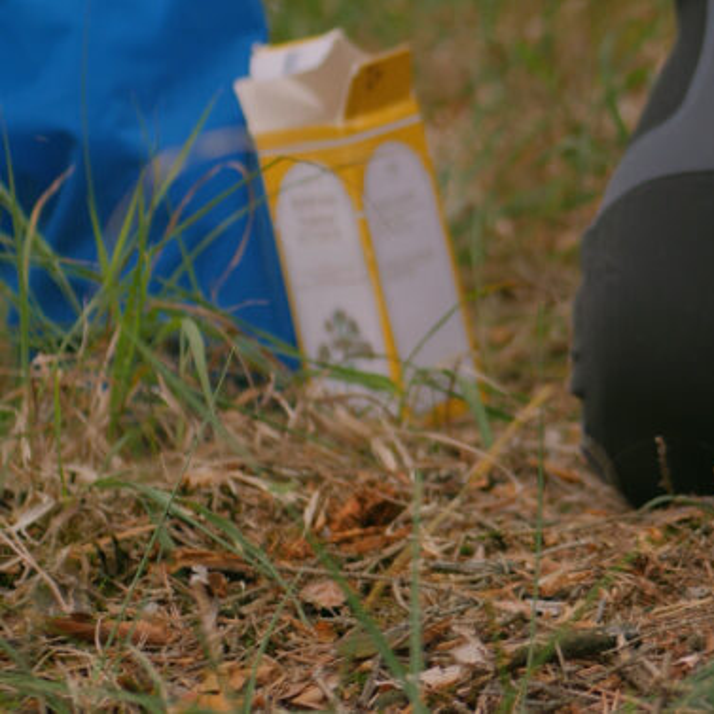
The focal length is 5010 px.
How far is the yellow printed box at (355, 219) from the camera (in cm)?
243.3
